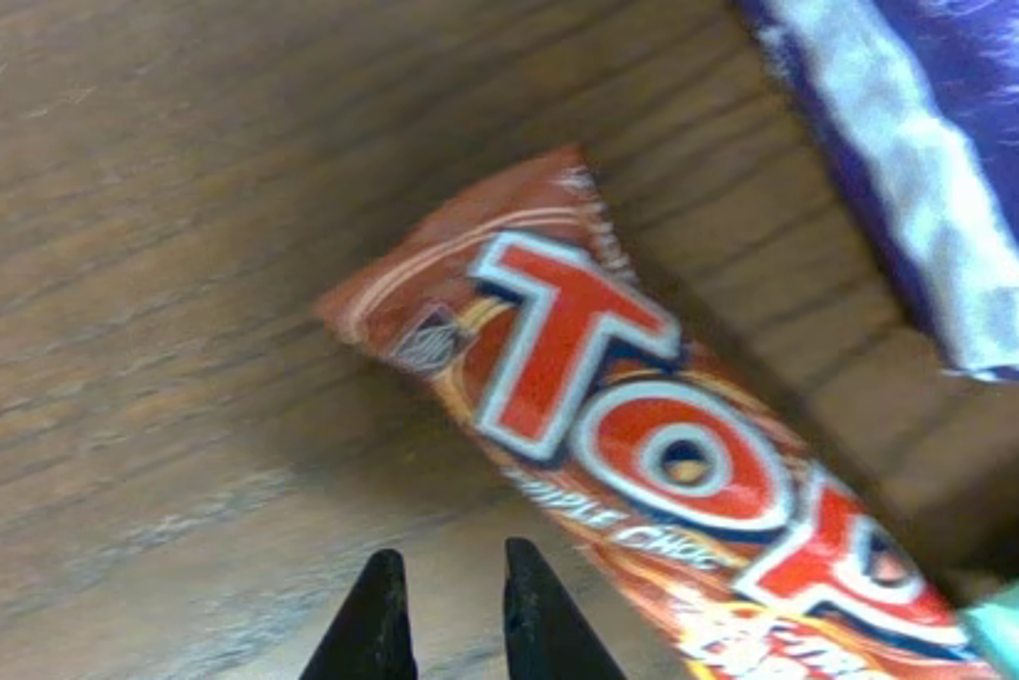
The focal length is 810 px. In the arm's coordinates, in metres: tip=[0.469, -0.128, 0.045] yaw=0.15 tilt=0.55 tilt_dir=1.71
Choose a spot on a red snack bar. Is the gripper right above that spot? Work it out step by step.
Red snack bar: at (748, 552)
Spot straight below the gripper: (433, 551)
Gap right in the image ~ 0.047 m
Gap up in the image ~ 0.004 m
Image right, in the arm's axes = (cos(yaw), sin(yaw)) = (cos(0.15), sin(0.15)) = (0.989, 0.149)
Image up, in the arm's axes = (-sin(yaw), cos(yaw)) = (-0.149, 0.989)
Move = gap right * image right + gap up * image up = 0.047 * (0.989, 0.149) + 0.004 * (-0.149, 0.989) = (0.046, 0.011) m
Target = tip + move = (0.469, -0.128) + (0.046, 0.011) = (0.515, -0.117) m
Distance to move = sqrt(0.046**2 + 0.011**2) = 0.047 m
Lined up (within 0.02 m)? 0.047 >= 0.02, so no
